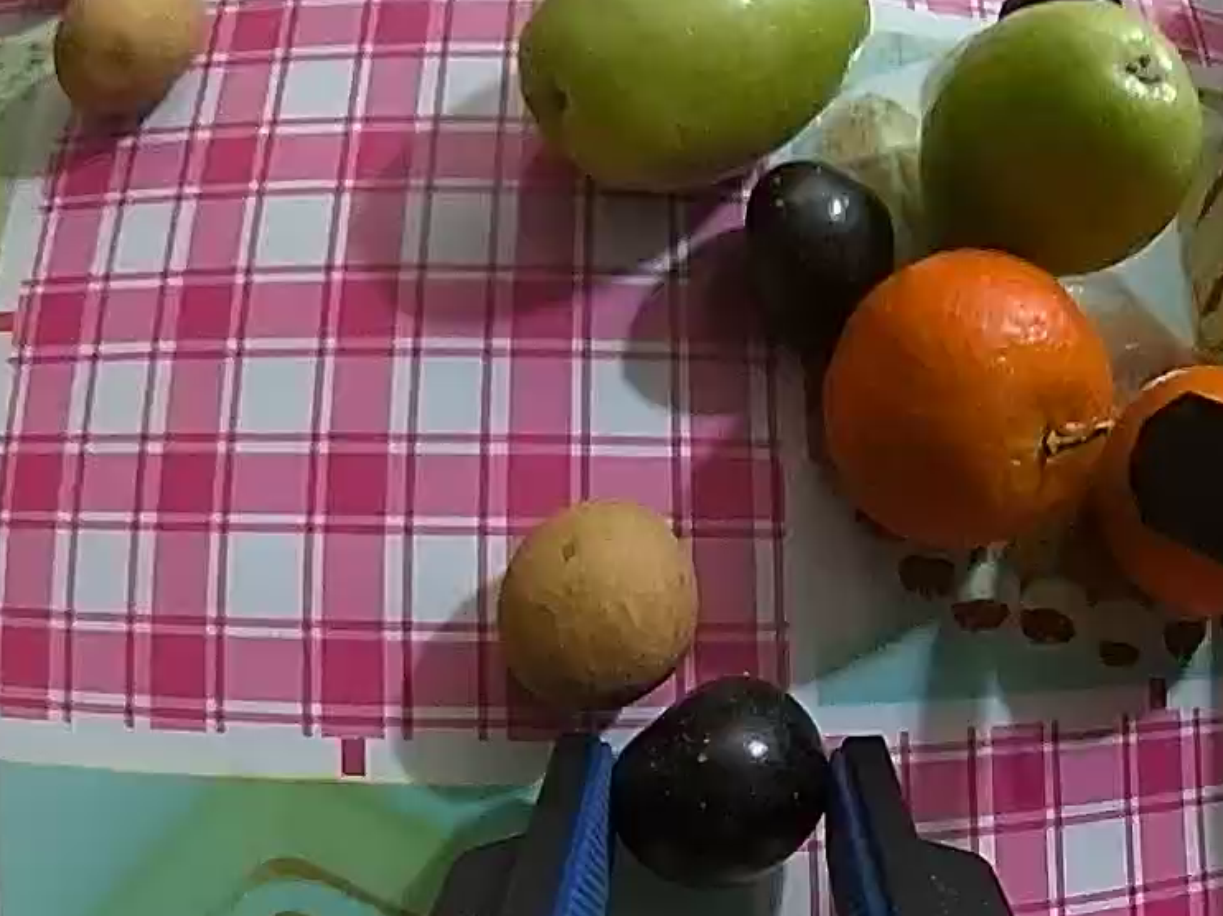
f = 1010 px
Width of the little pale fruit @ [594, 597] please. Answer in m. 0.024 m
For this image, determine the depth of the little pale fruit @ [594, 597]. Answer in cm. 11.7 cm
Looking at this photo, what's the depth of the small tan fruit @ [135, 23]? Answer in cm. 12.5 cm
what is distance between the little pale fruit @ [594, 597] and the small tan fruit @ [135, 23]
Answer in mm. 113 mm
